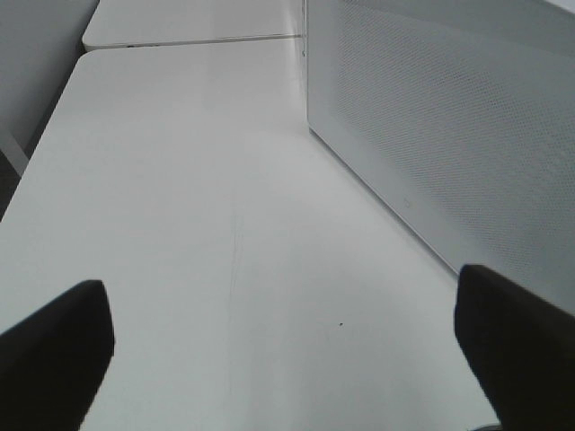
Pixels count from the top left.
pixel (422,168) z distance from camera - 0.385 metres.
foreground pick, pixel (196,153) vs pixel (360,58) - Pixel (360,58).
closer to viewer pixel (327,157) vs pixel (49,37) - Pixel (327,157).
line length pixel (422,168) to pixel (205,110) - 0.319 metres.
